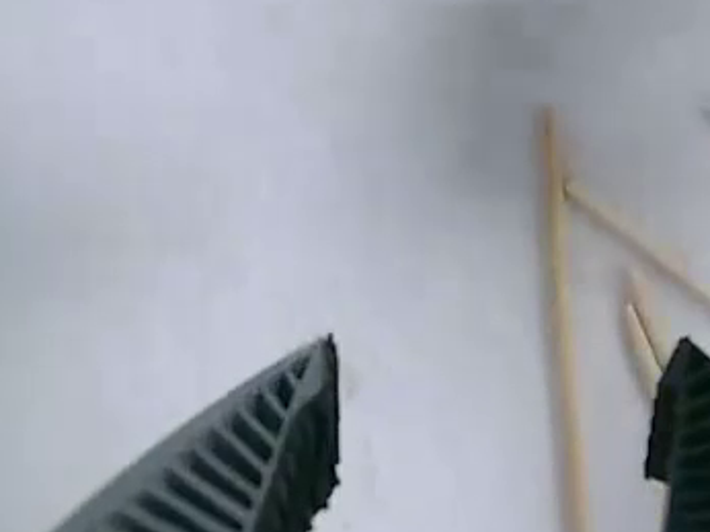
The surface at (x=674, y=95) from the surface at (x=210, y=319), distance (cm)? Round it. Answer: Around 17cm.
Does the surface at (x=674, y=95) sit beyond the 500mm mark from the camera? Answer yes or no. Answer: No
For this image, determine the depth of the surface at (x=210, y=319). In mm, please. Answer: The depth is 307mm.
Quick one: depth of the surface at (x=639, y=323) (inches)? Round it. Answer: 11in from the camera.
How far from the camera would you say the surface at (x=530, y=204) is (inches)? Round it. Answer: The camera is 12in from the surface at (x=530, y=204).
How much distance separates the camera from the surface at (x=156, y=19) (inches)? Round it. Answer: Approximately 13in.
